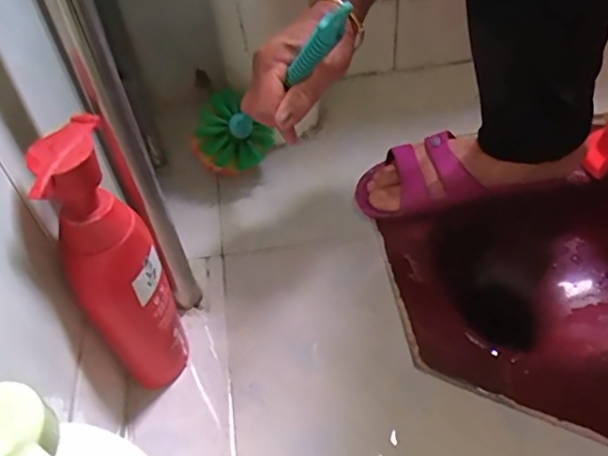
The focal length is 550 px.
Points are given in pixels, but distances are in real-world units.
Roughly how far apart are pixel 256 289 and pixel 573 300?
36.1 cm

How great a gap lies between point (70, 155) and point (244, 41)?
0.335 metres

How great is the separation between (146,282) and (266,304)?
0.555 ft

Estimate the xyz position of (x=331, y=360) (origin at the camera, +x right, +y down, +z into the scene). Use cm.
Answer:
(2.5, 11.8, 48.6)

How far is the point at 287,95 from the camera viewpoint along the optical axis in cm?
44.8

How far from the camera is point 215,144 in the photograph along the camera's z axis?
1.978 ft

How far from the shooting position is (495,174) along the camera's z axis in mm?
573

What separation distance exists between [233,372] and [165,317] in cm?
8.7

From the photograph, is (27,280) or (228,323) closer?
(27,280)

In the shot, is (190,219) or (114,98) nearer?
(114,98)

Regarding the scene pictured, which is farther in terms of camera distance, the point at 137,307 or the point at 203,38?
the point at 203,38

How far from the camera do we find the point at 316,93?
1.479 feet

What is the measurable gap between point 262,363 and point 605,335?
0.375 meters

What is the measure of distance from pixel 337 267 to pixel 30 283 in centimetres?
31.2

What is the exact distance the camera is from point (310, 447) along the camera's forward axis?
43.6cm

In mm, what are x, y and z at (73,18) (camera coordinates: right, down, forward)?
(-139, -126, 329)

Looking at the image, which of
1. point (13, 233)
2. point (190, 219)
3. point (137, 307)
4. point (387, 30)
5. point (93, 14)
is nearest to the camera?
point (13, 233)

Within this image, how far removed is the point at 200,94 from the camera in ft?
2.782

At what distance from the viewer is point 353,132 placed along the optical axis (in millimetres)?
748

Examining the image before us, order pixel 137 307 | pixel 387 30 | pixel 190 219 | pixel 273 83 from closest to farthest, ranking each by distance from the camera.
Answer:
pixel 137 307
pixel 273 83
pixel 190 219
pixel 387 30

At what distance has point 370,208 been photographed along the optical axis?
23.97 inches

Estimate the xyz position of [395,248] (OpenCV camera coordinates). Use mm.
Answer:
(96, 21, 571)

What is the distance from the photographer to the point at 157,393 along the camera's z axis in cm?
46.9
